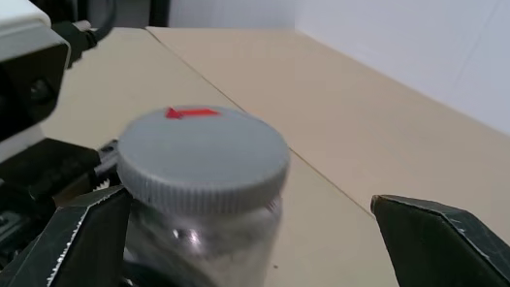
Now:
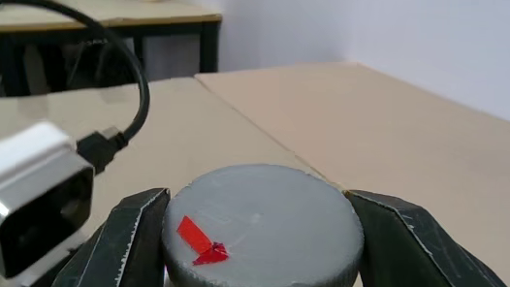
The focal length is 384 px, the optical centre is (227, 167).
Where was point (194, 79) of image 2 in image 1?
[145, 30]
